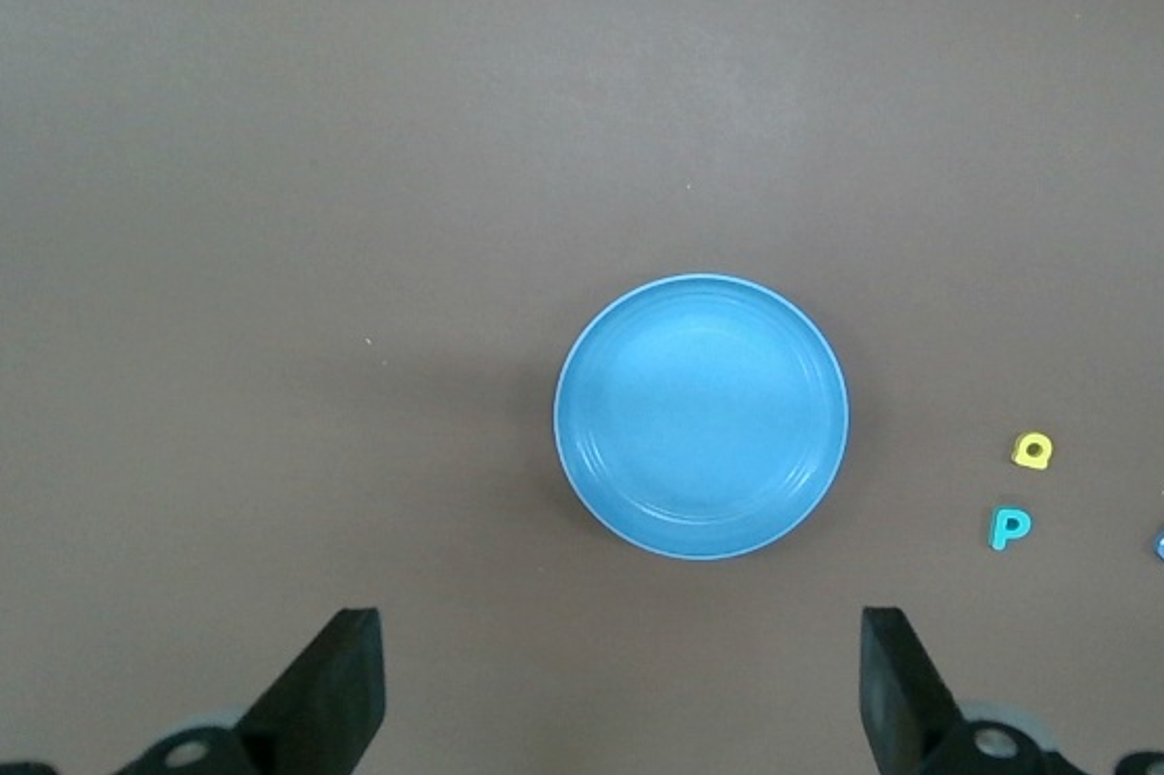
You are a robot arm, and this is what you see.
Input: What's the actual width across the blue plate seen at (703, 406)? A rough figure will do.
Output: 197 mm
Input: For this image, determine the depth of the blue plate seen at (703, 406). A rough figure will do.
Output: 563 mm
